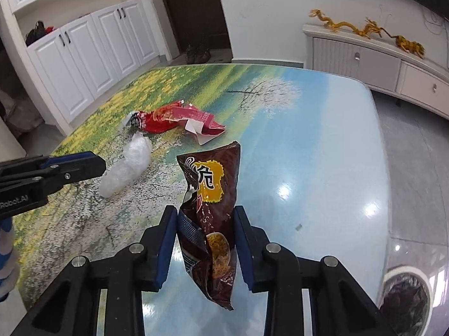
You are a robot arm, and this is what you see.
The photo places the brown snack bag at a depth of 9.8 cm.
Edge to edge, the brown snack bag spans 3.1 cm.
